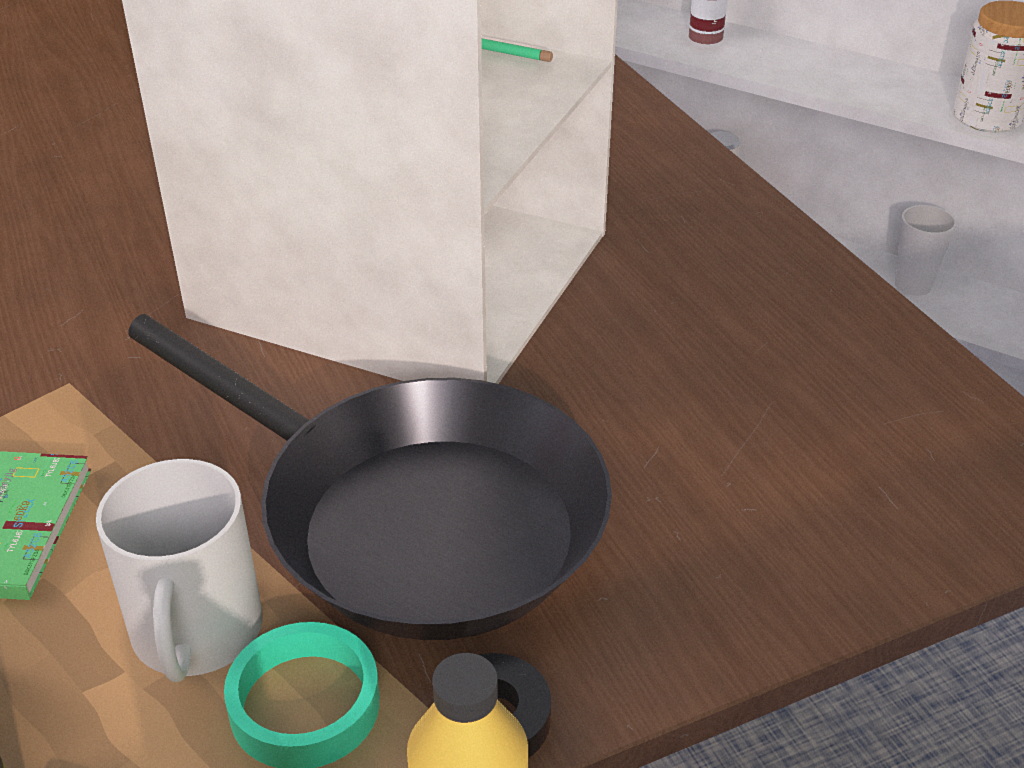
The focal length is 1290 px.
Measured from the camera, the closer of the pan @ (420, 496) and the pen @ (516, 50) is the pan.
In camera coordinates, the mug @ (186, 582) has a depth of 76.7 cm.
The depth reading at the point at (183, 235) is 105.1 cm.
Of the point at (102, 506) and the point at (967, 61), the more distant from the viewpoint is the point at (967, 61).
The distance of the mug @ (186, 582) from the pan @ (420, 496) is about 21.7 cm.
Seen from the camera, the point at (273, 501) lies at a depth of 88.6 cm.
